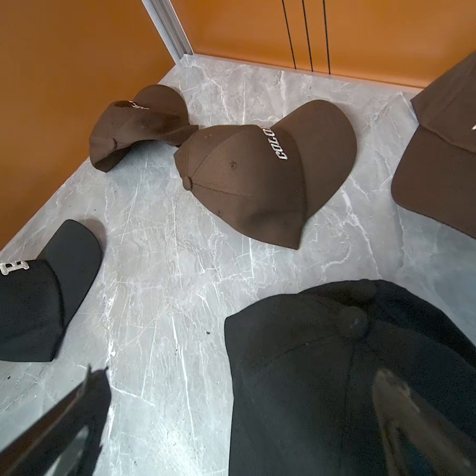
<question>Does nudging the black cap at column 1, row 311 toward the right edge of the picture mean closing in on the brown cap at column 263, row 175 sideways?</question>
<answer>yes</answer>
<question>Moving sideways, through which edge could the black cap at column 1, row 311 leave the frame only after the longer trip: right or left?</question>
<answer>right</answer>
